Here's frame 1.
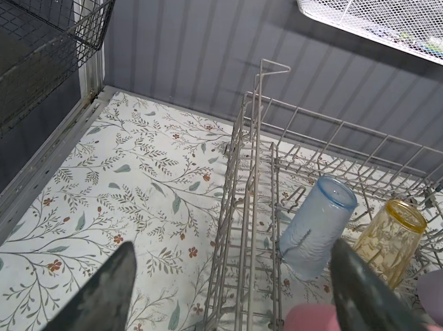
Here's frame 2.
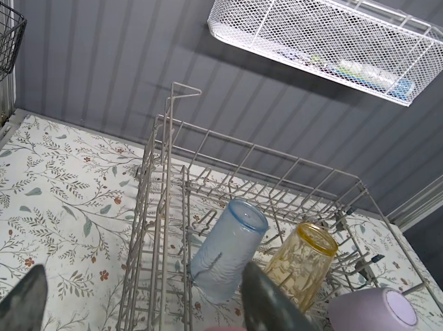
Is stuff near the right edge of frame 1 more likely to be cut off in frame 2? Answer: no
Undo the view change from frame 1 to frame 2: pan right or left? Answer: left
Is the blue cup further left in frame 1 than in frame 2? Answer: no
